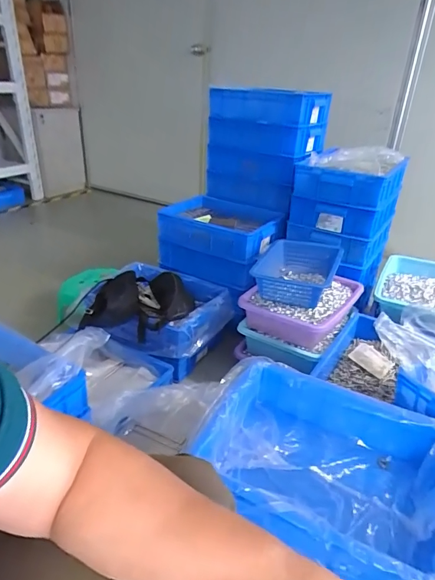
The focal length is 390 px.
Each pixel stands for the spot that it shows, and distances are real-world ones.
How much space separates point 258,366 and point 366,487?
0.979 feet

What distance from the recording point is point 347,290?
1.259 metres

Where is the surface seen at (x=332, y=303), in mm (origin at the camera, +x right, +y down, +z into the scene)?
(346, 42, 1186)

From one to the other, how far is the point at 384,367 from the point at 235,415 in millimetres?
585

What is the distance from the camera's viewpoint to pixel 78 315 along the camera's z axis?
4.365 feet

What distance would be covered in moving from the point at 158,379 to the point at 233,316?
350 millimetres

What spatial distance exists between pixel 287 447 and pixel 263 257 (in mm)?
743

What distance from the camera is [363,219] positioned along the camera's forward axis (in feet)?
4.114

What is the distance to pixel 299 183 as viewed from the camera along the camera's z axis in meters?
1.360

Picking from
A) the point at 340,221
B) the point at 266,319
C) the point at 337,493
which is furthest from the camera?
the point at 340,221

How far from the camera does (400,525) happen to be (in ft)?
2.164

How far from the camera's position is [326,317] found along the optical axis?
1.108 meters

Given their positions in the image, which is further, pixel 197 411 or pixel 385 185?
pixel 385 185

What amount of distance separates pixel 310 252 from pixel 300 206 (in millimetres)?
175

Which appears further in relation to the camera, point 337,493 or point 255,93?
point 255,93

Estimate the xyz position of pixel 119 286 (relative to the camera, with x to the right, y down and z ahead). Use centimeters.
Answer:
(-30.8, -1.0, 124.3)

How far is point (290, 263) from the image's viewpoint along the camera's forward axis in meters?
1.372

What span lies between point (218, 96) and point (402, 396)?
1423 mm

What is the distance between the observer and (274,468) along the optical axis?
737 mm

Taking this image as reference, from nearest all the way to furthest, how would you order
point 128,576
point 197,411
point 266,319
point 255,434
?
point 128,576 < point 255,434 < point 197,411 < point 266,319

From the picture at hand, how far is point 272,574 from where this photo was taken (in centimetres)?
27.4

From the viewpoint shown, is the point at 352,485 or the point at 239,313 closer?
the point at 352,485

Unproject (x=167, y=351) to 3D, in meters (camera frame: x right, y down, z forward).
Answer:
(-0.154, 0.191, 1.221)
